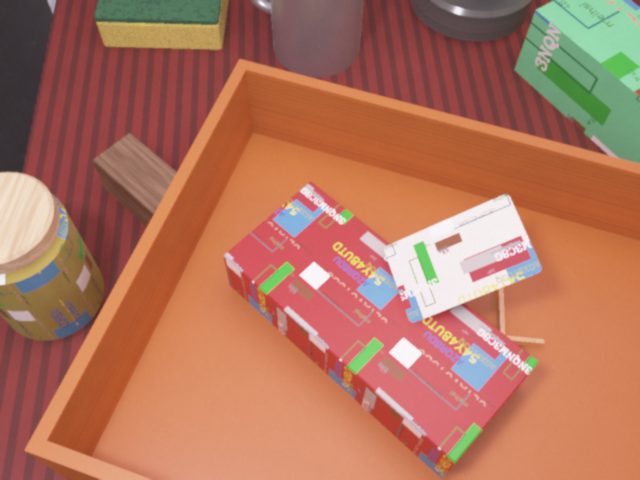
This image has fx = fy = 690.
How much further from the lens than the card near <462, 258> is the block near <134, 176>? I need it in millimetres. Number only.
68
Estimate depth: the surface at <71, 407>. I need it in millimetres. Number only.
384
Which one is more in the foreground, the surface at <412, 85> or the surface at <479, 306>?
surface at <479, 306>
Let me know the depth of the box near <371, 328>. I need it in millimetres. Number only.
429
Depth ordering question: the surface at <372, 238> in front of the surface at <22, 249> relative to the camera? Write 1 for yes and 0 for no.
0
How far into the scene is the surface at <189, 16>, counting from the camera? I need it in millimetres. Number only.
586
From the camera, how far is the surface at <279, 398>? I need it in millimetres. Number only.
452
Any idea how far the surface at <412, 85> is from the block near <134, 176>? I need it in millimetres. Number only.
252
